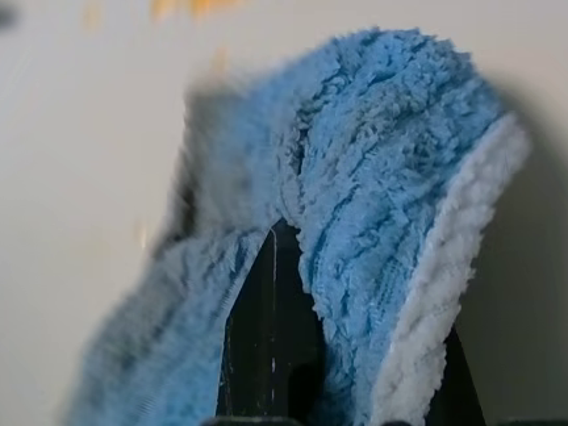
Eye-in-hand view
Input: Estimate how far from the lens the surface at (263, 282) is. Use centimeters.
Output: ~9.5 centimetres
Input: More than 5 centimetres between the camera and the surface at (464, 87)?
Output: yes
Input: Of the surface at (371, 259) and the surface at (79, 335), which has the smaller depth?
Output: the surface at (371, 259)
